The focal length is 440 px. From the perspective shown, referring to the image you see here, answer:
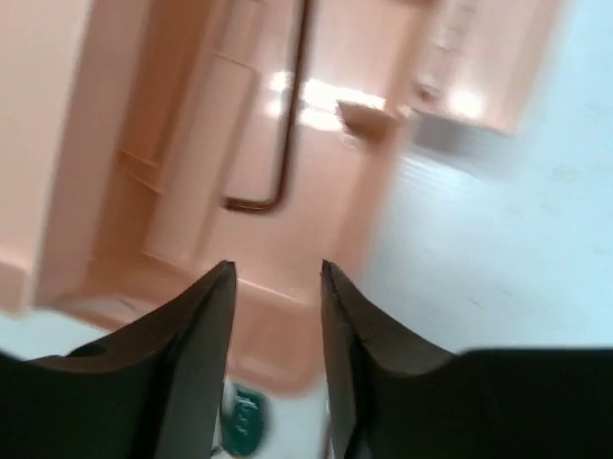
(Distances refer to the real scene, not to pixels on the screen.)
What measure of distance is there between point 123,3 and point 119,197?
176 mm

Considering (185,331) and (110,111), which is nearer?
(185,331)

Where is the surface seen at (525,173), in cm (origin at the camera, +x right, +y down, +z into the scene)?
(15.5, -3.9, 31.2)

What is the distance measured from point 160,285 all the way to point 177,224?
0.049m

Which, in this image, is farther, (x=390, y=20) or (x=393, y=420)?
(x=390, y=20)

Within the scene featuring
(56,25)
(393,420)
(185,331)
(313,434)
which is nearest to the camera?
(393,420)

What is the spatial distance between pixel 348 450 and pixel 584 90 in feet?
1.057

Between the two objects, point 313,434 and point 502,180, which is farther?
point 313,434

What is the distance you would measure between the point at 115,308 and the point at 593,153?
326 millimetres

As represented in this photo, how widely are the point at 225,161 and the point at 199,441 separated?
253 mm

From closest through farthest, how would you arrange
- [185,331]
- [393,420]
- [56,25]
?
[393,420]
[185,331]
[56,25]

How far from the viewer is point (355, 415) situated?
0.210 feet

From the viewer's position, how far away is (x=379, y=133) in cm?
30.8

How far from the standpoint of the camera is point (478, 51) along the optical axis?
0.215 metres

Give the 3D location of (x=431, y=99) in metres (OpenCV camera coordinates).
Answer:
(0.062, -0.064, 0.218)

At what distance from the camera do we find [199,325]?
9.3cm

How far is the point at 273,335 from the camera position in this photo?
0.294 m

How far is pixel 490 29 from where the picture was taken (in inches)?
8.37

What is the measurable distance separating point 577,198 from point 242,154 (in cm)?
24.2

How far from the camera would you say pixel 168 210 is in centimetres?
33.7

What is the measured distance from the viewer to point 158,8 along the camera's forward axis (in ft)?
0.740

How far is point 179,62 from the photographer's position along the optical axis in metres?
0.311

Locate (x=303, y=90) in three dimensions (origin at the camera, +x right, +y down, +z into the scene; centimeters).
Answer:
(-0.3, -10.2, 32.1)
